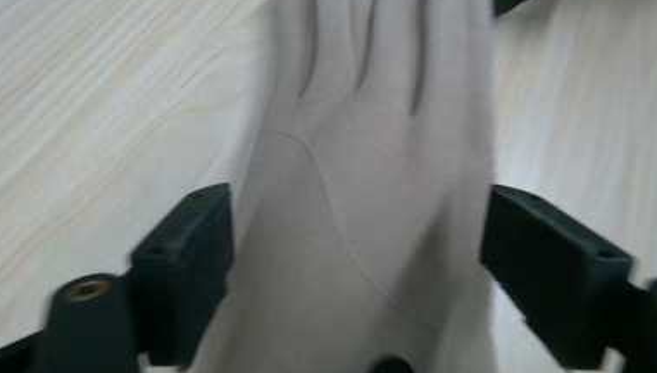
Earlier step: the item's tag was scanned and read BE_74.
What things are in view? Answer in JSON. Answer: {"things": ["grey-beige folded fabric item", "black gripper jaws", "light wood-grain surface", "small dark round thing at the bottom edge", "dark thing at the top edge"]}
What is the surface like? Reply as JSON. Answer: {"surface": "flat, wood-grain look", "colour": "pale"}
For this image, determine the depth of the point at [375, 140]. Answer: 149 mm.
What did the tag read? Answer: BE_74
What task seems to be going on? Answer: Handling a piece of fabric
